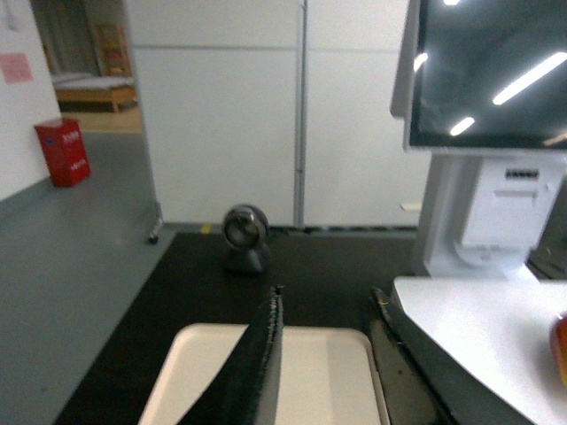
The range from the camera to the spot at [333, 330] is 56.3 cm.
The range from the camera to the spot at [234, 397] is 6.4 cm.
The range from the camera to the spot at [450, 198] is 57.4 cm.
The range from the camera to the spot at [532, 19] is 45.2 cm.
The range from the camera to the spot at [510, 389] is 39.1 cm.
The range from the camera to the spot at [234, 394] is 6.5 cm.
